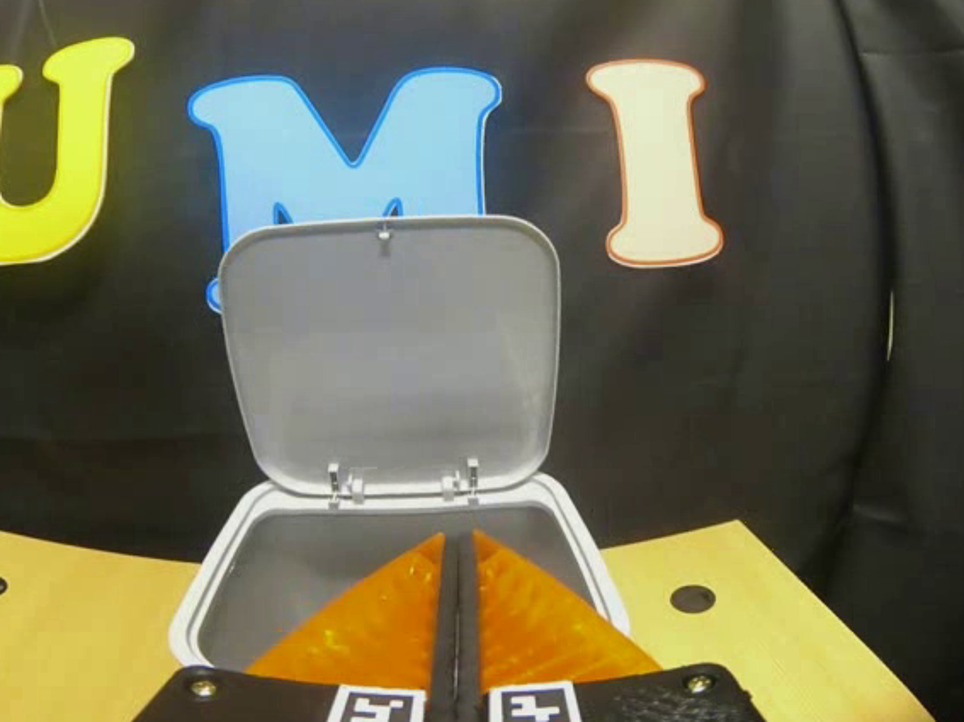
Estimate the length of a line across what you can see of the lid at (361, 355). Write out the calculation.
Real size: about 20.2 cm
Edge pixels: (228, 355), (556, 355)
Size in the image = 556 - 228 = 328 px
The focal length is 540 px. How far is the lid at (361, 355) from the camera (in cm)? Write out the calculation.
Distance from the camera = focal length * real size / size in the image = 540 * 20.2 / 328 = 33.3 cm
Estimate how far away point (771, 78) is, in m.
0.586
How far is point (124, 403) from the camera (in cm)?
52.5
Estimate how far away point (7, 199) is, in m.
0.462
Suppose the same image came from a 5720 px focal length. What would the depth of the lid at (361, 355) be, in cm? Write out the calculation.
Distance from the camera = focal length * real size / size in the image = 5720 * 20.2 / 328 = 352.3 cm
